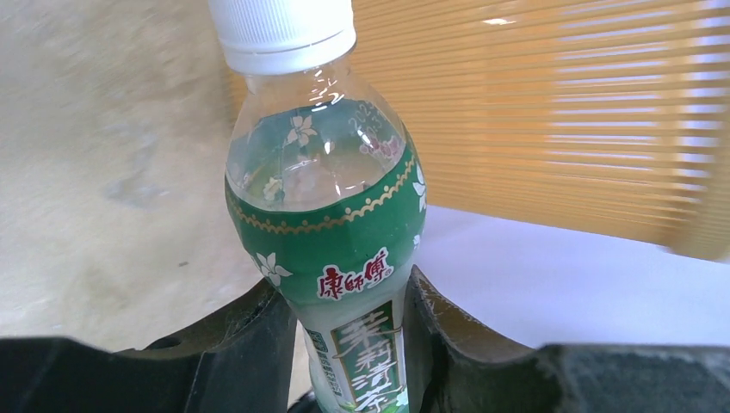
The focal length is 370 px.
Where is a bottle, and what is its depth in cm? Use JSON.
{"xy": [325, 185], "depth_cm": 8.5}
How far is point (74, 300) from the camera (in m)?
0.21
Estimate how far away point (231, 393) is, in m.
0.07
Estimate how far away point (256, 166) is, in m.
0.09
